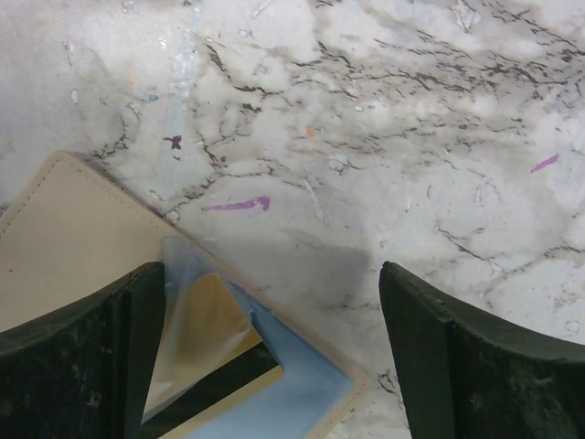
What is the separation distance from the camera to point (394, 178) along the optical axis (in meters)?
0.155

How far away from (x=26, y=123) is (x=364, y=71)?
124 millimetres

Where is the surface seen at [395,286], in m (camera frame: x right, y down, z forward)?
(0.033, 0.022, 0.128)

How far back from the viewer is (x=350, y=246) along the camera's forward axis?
161 millimetres

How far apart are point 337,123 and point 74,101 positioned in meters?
0.096

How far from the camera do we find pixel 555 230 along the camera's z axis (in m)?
0.165

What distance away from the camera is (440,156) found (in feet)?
0.506

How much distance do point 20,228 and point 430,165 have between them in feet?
0.523

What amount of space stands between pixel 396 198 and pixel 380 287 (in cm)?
3.5

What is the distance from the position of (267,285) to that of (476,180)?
0.307 feet

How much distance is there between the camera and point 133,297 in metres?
0.113

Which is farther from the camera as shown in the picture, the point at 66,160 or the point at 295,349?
the point at 295,349

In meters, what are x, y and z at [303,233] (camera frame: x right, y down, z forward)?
(0.005, 0.006, 0.159)

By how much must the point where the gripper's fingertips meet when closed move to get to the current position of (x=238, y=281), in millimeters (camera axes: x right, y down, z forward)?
(-15, 5, 13)

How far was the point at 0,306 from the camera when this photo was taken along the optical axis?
0.494 ft

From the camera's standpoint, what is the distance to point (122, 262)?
0.506ft

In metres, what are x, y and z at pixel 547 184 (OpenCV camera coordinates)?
(0.102, -0.014, 0.160)

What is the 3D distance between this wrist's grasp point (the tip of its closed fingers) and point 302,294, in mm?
23

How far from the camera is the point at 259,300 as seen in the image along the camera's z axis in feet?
0.540

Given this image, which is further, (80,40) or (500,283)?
(500,283)

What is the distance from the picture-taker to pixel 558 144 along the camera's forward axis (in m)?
0.156

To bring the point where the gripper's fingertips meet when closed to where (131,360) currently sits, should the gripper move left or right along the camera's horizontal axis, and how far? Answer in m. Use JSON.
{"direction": "left", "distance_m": 0.039}

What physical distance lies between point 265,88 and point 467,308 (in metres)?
0.099

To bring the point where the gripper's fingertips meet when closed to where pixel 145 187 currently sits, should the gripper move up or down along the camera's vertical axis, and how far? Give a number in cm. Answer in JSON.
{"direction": "up", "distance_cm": 3.2}

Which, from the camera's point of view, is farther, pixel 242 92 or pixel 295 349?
pixel 295 349
